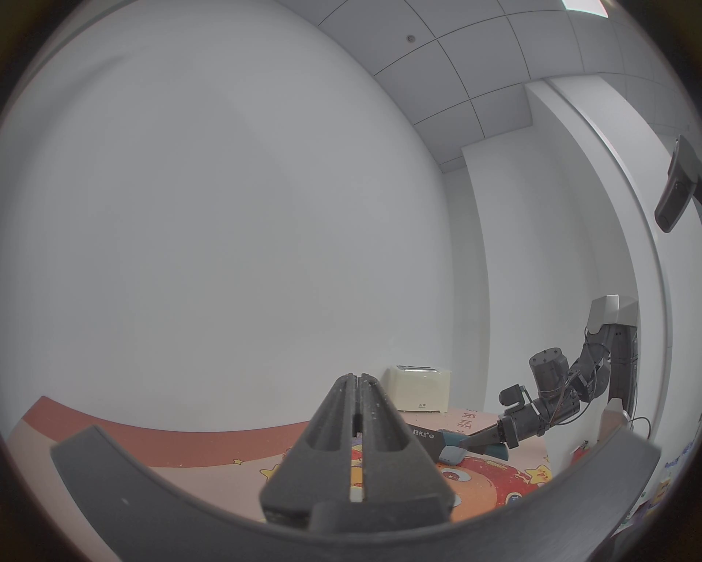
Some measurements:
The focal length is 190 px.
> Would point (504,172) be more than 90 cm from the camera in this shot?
Yep.
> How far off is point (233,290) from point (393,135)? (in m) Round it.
~1.32 m.
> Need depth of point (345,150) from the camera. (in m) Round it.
~0.69 m.
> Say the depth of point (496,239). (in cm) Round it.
~124 cm.
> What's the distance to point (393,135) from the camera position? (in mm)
~1071 mm.
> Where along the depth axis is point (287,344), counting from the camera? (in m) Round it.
~0.45 m.
